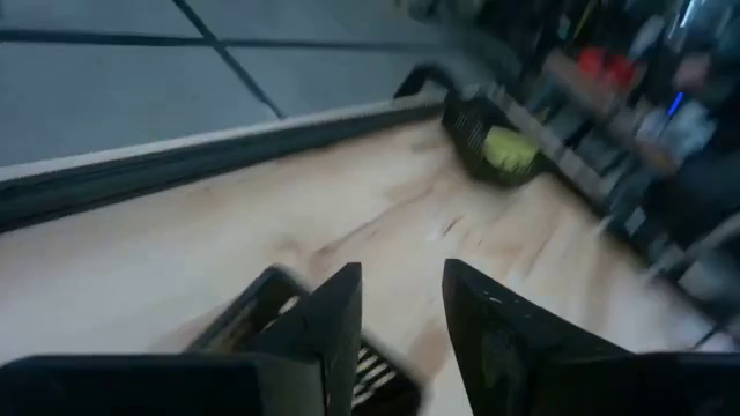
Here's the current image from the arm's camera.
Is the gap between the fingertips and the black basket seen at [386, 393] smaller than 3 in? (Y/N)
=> N.
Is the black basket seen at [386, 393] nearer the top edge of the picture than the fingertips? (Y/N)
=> N.
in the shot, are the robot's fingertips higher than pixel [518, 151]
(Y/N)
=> N.
